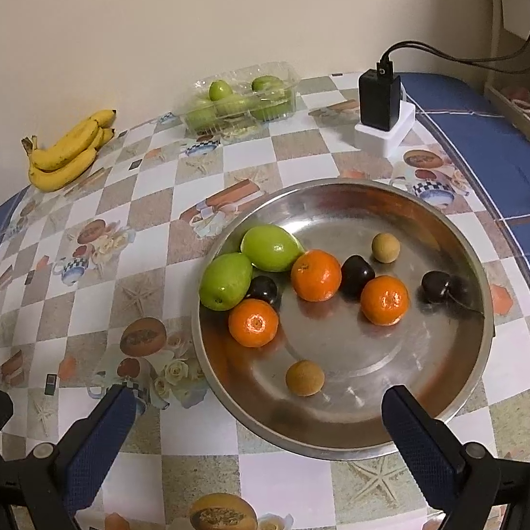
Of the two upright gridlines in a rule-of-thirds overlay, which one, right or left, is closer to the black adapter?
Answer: right
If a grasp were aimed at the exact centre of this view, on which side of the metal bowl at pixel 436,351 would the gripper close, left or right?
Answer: left
